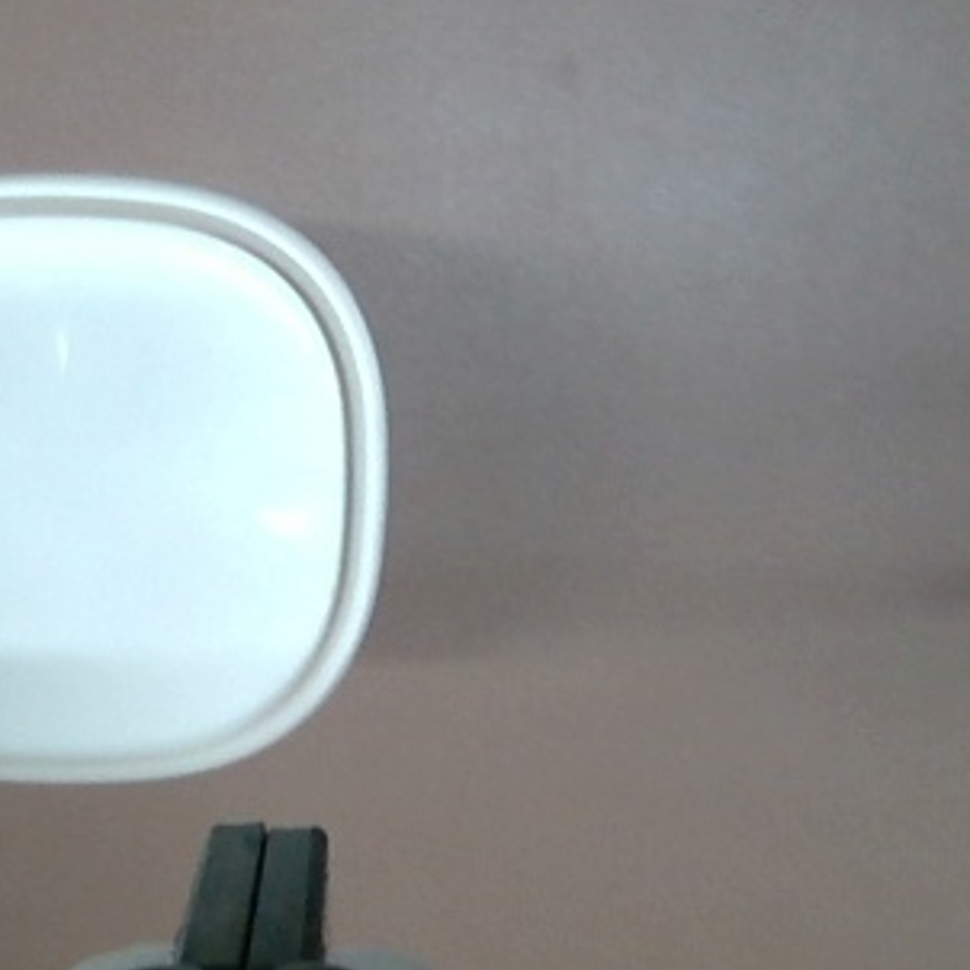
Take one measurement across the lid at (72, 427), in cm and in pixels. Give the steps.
Physical size ≈ 13.0 cm
Edge pixels: (72, 178), (72, 778)
Size in pixels = 778 − 178 = 600 px
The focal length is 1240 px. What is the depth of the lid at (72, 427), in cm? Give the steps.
Depth = focal length × physical size / size in pixels = 1240 × 13.0 / 600 = 26.9 cm
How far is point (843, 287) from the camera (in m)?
0.41
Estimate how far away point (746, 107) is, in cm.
40.0
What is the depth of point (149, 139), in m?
0.38
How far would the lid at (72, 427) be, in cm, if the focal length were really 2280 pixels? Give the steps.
Depth = focal length × physical size / size in pixels = 2280 × 13.0 / 600 = 49.4 cm
